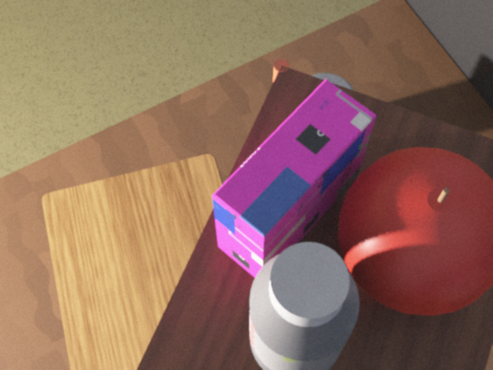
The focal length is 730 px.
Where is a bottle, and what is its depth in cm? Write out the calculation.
Position in the image: (302, 309)
Endpoints: (249, 306), (359, 306)
Size in the image = 359 − 249 = 110 px
True size ≈ 4.5 cm
Depth = focal length × true size ÷ size in the image = 730 × 4.5 ÷ 110 = 29.9 cm
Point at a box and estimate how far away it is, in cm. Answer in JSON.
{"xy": [292, 177], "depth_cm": 32.5}
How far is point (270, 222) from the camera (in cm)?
31.6
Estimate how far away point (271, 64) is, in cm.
96.5
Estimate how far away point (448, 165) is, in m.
0.326
